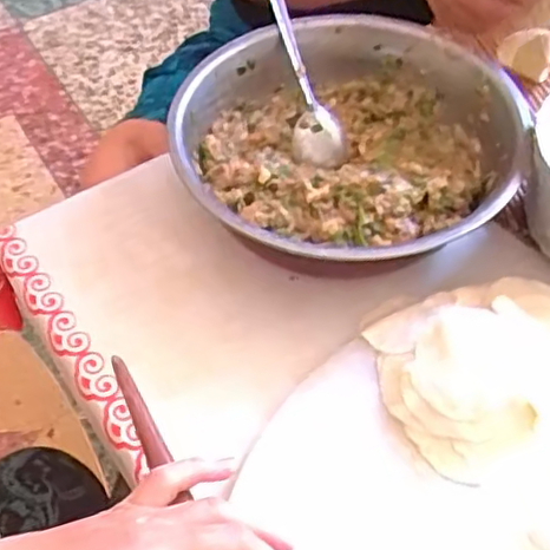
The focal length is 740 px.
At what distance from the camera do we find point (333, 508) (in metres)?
0.424

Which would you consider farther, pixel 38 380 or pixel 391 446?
pixel 38 380

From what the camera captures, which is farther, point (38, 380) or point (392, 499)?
point (38, 380)

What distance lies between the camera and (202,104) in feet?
1.890

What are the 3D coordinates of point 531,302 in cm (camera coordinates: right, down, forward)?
(16.9, 2.0, 51.0)

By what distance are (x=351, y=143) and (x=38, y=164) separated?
1.037 metres

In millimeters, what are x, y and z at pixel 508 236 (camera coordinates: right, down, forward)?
(167, -26, 560)

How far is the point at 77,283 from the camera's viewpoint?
53.3 cm

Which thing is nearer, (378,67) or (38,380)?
(378,67)

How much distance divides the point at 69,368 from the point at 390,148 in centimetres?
31.0

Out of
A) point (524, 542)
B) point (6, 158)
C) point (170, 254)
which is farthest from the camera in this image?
point (6, 158)

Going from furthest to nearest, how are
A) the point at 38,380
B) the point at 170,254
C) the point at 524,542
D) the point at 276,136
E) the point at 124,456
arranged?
1. the point at 38,380
2. the point at 276,136
3. the point at 170,254
4. the point at 124,456
5. the point at 524,542

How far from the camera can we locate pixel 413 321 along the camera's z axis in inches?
19.27

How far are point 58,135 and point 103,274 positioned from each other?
1.118 meters

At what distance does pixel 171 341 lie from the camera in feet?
1.665

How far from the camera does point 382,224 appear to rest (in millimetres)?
531

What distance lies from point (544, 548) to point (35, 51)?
1.623 meters

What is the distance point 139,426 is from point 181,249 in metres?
0.183

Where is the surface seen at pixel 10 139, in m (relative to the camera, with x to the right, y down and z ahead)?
(-0.559, -0.284, 1.537)

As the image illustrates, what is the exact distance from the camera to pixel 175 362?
1.635 ft

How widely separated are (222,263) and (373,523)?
221 mm

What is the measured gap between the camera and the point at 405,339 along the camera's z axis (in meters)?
0.479

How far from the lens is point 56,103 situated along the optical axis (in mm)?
1613
